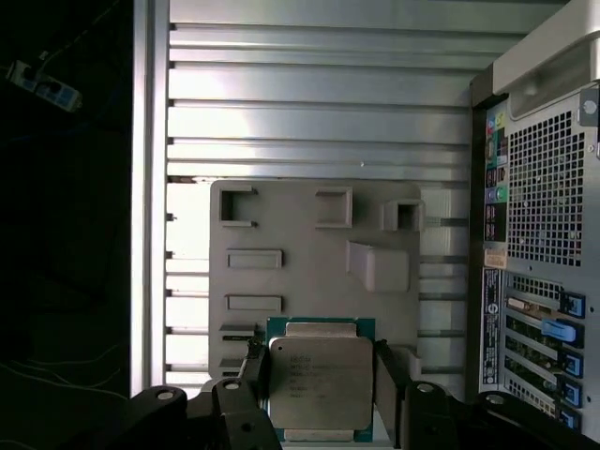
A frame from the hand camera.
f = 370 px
Judging by depth only, is the surface at (507, 175) nearer to the viewer than the cpu at (317, 382)?
no
I want to know how far the grey fixture tray at (315, 235) is from the camera. (Unit: inches) Reply in plain English.
The depth of the grey fixture tray at (315, 235) is 15.1 inches.
Can you tell me which is farther away, the surface at (90, 362) or the surface at (512, 99)? Reply in plain English.
Comparing the surface at (90, 362) with the surface at (512, 99), the object at greater depth is the surface at (90, 362).
Quick one: depth of the surface at (443, 216), in inches? Reply in plain English.
The scene depth at the surface at (443, 216) is 15.4 inches.
